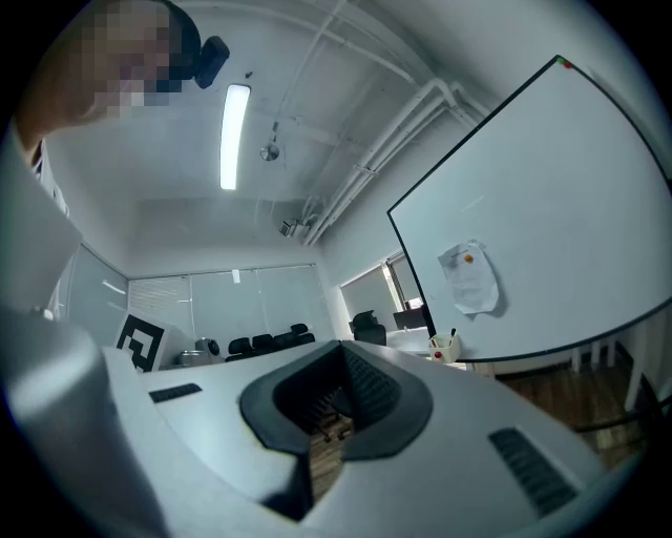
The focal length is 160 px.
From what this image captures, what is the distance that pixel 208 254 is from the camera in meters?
2.254

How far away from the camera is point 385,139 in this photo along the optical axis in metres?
1.411

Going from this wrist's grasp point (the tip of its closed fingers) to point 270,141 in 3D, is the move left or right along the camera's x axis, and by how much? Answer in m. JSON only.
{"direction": "left", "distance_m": 0.697}

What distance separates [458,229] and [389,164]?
180.0 cm

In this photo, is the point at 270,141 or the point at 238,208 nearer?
the point at 270,141

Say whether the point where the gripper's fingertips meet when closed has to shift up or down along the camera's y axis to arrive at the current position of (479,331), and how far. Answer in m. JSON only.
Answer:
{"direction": "down", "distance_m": 0.216}

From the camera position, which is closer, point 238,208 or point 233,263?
point 233,263

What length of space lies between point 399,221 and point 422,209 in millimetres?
152

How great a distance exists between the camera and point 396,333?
1859 millimetres

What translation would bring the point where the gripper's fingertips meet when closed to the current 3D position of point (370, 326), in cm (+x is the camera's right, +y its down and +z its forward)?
(29.8, 53.0, 138.9)

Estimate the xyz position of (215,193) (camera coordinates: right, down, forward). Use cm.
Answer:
(-217.4, -127.5, 221.1)

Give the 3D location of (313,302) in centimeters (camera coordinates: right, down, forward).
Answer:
(-50.5, 65.5, 289.9)

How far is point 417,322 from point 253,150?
10.295 ft

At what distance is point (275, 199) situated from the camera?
9.212 feet

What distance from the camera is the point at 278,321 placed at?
2.481m

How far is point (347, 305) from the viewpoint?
3.116m

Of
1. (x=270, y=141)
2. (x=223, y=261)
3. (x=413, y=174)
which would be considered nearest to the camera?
(x=270, y=141)

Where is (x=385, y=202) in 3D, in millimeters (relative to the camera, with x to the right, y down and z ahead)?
(615, -879, 2029)

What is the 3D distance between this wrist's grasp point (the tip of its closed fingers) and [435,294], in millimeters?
752

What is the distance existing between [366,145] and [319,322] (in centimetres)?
302.6

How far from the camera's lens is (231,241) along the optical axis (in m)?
2.534

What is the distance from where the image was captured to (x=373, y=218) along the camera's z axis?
88.69 inches

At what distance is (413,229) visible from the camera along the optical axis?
76.5cm

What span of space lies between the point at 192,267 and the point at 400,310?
333.3 cm

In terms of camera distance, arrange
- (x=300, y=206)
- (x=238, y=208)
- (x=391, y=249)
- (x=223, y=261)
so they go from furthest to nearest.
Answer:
(x=300, y=206) > (x=238, y=208) > (x=223, y=261) > (x=391, y=249)

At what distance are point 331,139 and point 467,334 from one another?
8.551 feet
